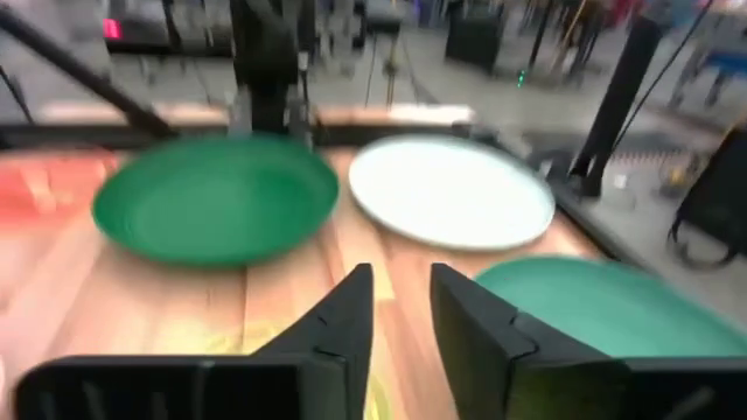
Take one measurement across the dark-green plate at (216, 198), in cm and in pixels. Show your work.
Real size ≈ 23.5 cm
Opposite edges: (92, 206), (337, 197)
Apparent size = √((337 - 92)² + (206 - 197)²) = 245 px
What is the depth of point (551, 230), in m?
0.45
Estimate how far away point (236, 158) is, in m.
0.49
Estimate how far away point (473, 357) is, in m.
0.08
